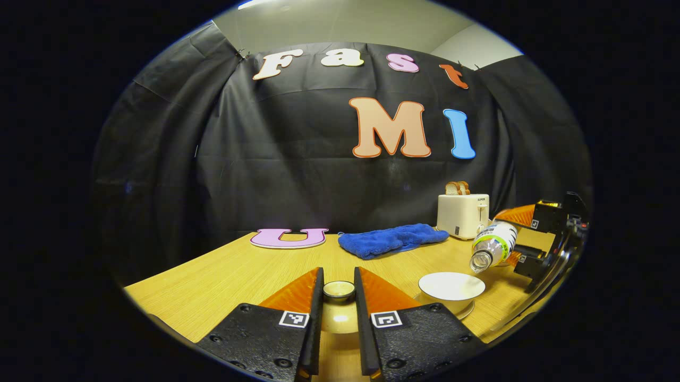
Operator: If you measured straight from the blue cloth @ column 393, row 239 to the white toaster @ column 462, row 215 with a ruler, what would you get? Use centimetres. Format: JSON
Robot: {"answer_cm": 25.6}
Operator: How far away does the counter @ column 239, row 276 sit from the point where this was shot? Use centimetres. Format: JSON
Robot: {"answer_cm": 26.3}
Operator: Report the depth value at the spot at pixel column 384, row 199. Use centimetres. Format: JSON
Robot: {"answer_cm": 68.7}
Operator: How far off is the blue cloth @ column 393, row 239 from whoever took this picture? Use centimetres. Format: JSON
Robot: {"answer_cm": 42.3}
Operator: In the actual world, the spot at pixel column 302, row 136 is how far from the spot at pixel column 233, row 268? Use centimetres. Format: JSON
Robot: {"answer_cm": 59.7}
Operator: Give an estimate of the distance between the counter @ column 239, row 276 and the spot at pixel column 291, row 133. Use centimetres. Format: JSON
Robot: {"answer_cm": 62.1}
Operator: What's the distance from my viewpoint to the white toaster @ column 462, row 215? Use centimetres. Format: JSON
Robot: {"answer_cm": 43.4}
